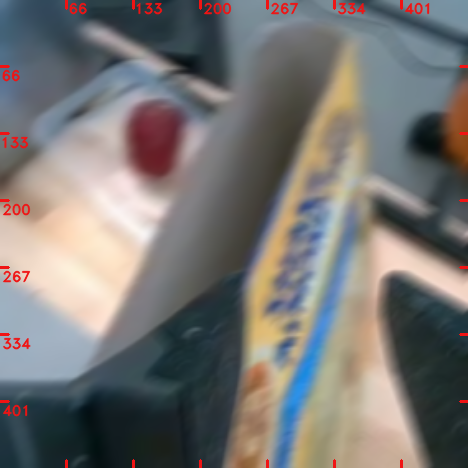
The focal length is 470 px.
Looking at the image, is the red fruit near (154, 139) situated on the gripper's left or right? left
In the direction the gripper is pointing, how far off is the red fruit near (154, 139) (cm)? 38.7 cm
